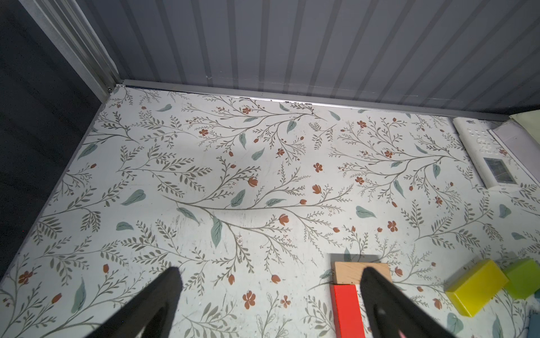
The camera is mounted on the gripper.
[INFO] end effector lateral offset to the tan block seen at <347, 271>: 102 mm right
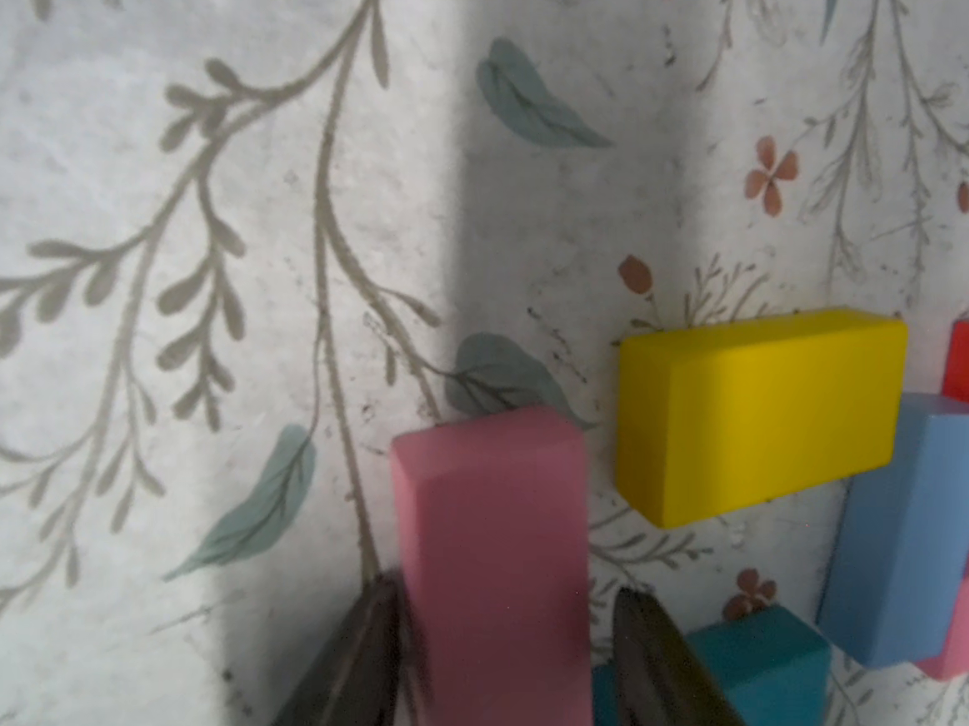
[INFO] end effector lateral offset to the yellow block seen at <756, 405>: 43 mm right
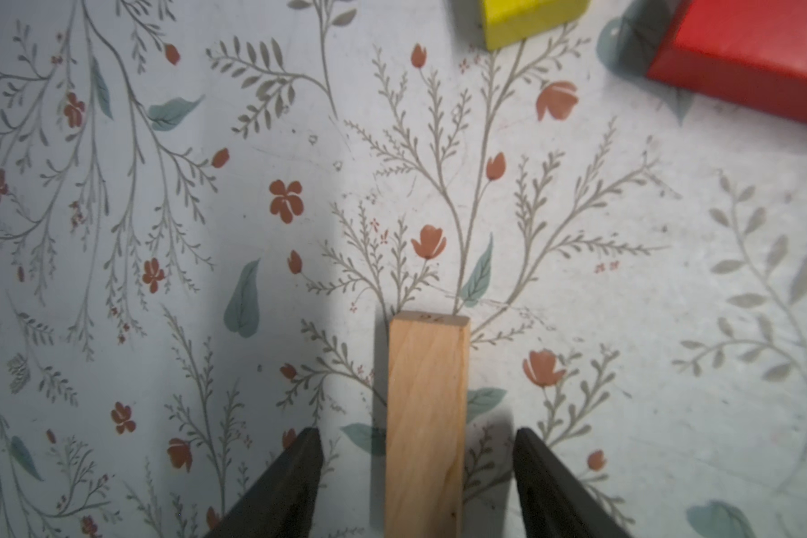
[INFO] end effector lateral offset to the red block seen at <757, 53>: 77 mm right
